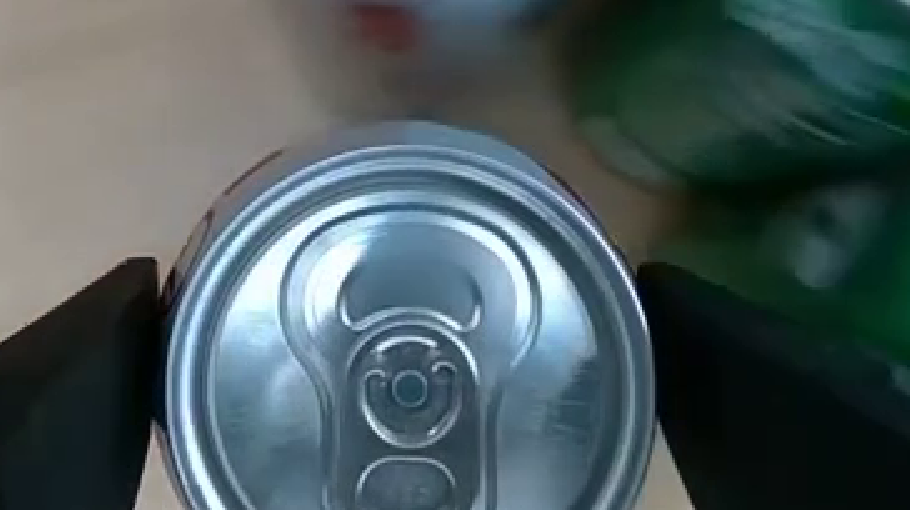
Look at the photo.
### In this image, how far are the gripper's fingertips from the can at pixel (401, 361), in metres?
Roughly 0.021 metres.

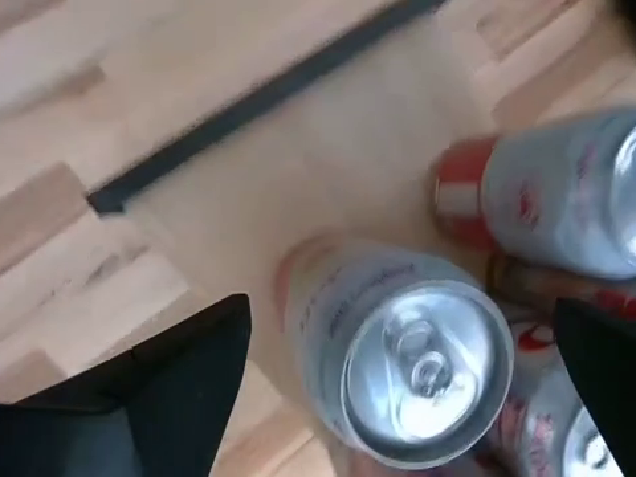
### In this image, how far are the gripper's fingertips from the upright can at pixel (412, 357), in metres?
Roughly 0.019 metres.

